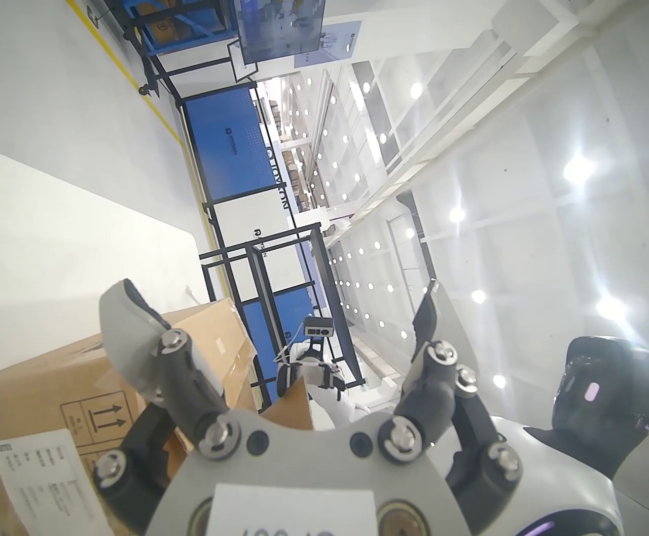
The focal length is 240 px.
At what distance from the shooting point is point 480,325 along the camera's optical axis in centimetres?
507.5

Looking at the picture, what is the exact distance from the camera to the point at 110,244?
15.58 inches

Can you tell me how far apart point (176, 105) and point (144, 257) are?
11.715 feet

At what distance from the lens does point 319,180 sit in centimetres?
675.3

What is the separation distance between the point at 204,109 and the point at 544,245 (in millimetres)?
5631

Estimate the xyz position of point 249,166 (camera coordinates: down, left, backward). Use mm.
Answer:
(-1389, 793, -3161)

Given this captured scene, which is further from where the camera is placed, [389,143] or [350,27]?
[389,143]

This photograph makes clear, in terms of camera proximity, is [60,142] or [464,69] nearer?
[60,142]

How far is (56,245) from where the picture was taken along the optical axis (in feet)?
0.939

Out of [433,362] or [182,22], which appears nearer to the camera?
[433,362]

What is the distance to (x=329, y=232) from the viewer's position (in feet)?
24.677

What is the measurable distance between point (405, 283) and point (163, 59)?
254.34 inches

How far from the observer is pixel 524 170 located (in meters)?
3.909

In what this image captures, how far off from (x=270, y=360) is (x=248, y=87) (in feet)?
12.008

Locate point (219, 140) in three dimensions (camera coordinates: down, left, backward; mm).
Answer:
(-1702, 1179, -3095)

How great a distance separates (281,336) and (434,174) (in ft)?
18.583

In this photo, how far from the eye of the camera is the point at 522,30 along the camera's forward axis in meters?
2.674

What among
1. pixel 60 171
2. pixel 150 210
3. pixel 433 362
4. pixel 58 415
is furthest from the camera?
pixel 150 210

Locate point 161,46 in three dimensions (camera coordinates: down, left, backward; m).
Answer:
(-2.347, 1.545, -2.336)

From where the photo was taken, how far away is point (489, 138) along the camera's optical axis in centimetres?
429.9

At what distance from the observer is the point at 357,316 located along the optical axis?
7.753 metres

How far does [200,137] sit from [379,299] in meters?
6.225

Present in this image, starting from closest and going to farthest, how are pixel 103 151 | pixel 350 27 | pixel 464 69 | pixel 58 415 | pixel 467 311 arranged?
pixel 58 415 < pixel 103 151 < pixel 350 27 < pixel 464 69 < pixel 467 311
